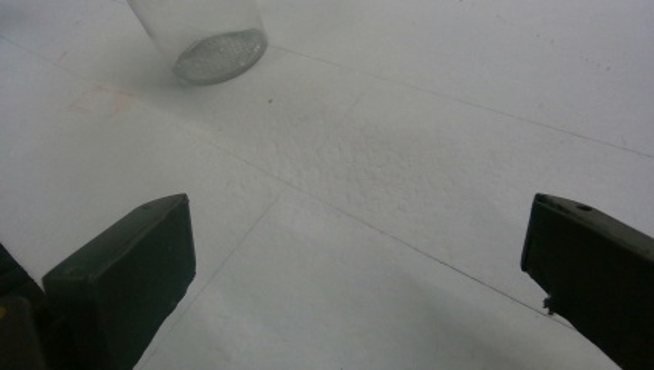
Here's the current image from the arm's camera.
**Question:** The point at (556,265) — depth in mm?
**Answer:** 81

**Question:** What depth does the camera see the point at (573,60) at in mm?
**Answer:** 200

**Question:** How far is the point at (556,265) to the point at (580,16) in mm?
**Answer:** 223

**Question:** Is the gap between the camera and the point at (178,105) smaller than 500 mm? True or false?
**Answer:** True.

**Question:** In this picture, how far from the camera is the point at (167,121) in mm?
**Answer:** 221

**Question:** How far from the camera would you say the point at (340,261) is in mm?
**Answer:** 152

